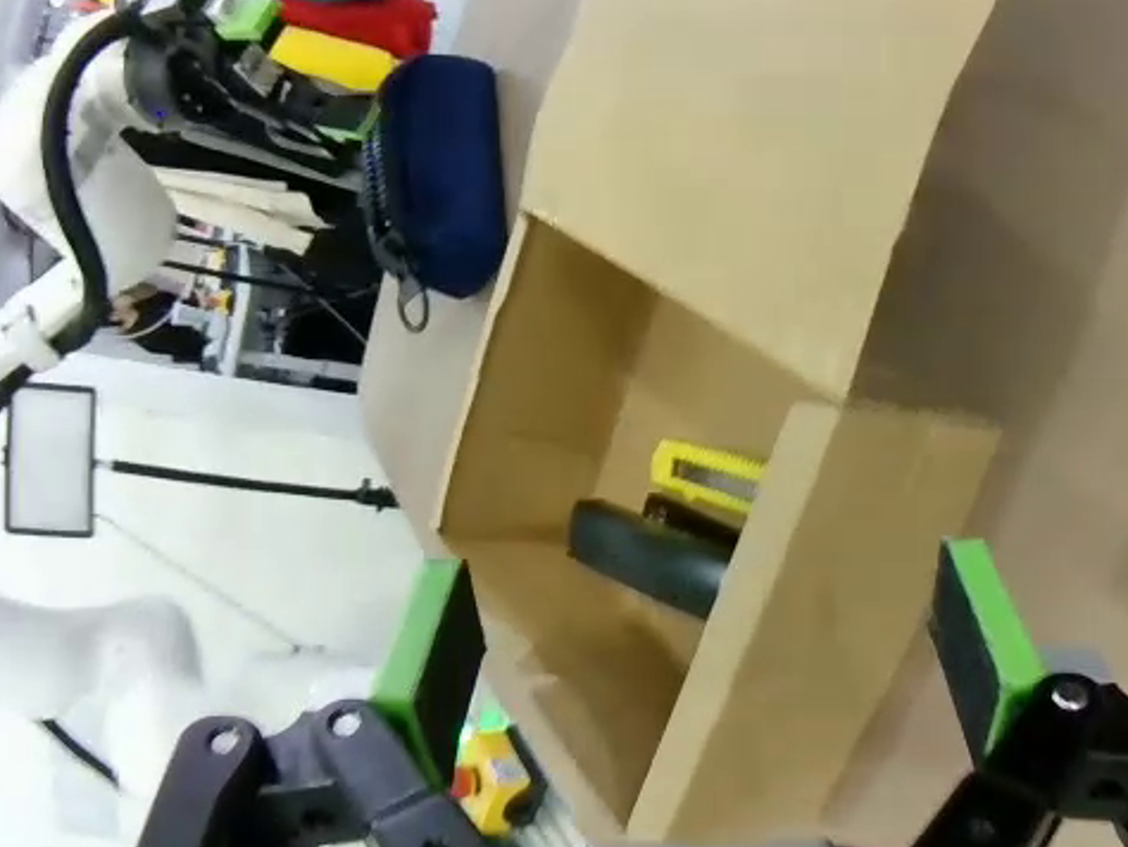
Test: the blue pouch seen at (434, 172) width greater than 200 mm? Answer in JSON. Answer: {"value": false}
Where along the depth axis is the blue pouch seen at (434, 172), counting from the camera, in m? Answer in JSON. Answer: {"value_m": 0.627}
